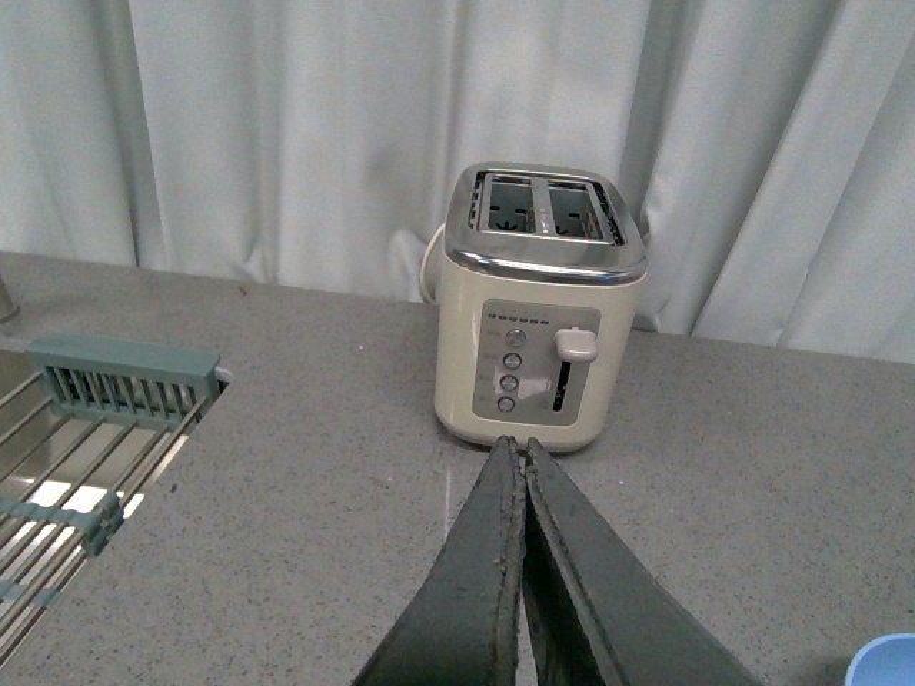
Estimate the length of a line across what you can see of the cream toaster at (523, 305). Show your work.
Real span ~ 14.5 cm
Opposite edges: (435, 297), (632, 316)
Span in pixels = sqrt((632 - 435)**2 + (316 - 297)**2) = 198 px
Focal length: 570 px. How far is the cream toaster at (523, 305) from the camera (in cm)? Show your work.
Depth = focal length * real span / span in pixels = 570 * 14.5 / 198 = 41.7 cm
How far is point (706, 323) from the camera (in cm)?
66.1
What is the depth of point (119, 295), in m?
0.668
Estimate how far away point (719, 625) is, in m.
0.371
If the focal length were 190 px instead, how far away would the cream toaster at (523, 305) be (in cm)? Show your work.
Depth = focal length * real span / span in pixels = 190 * 14.5 / 198 = 13.9 cm
